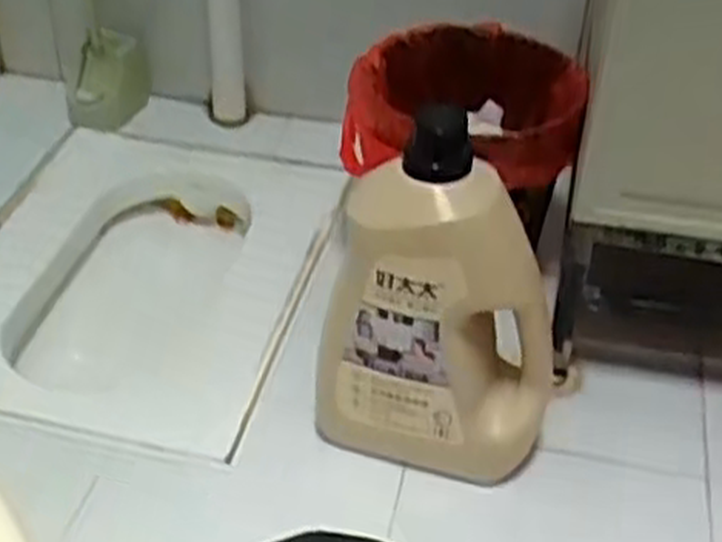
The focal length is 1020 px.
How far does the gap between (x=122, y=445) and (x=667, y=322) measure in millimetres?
582

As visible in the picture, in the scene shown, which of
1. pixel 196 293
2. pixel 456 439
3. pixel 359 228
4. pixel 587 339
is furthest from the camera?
pixel 196 293

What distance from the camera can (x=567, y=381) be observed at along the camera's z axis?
1.104 metres

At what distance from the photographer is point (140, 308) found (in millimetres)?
1369

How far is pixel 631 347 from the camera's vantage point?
1.129 meters

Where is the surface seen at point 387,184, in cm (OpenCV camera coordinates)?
(2.2, -7.2, 85.2)

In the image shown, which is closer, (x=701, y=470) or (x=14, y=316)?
(x=701, y=470)

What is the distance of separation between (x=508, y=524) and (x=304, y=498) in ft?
0.685

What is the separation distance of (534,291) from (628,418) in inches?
8.18

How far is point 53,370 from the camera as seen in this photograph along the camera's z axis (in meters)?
1.301

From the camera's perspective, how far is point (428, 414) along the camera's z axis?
0.959m

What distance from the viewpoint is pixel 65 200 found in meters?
1.352

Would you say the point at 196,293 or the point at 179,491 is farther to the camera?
the point at 196,293

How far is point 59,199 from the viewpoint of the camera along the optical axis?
1.350 m

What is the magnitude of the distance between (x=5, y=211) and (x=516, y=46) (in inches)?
26.96

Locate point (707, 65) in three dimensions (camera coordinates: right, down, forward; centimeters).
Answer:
(23.3, -13.8, 70.0)

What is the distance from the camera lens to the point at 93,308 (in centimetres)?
134.2

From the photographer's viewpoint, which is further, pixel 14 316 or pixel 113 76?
pixel 113 76

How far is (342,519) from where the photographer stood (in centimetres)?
104.0

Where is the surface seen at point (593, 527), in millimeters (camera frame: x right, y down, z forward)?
(234, 258, 1023)

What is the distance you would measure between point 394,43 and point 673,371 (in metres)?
0.479

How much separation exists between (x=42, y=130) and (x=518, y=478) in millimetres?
806

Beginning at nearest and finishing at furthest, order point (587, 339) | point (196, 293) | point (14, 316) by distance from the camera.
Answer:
point (587, 339) → point (14, 316) → point (196, 293)
